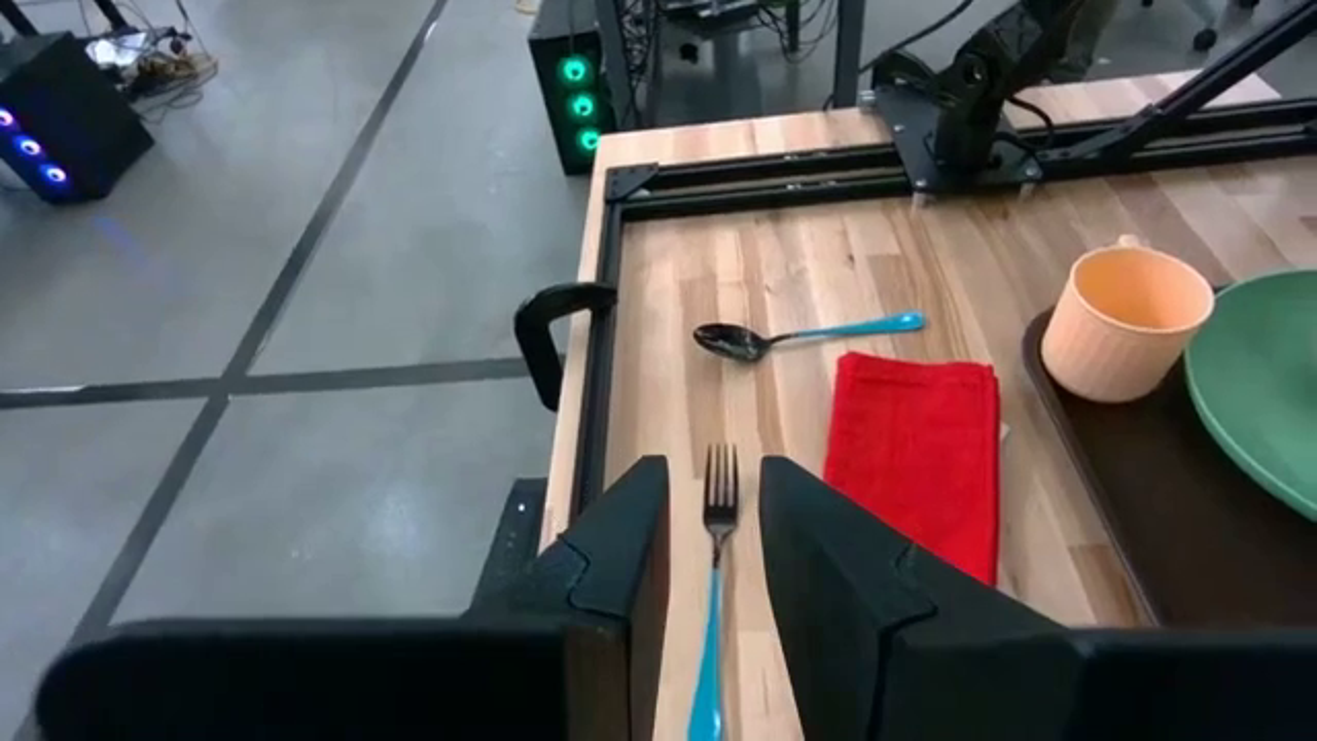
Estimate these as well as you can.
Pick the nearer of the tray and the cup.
the tray
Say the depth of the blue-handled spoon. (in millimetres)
570 mm
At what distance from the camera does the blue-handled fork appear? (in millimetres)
515 mm
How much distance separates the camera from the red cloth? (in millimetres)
508 mm
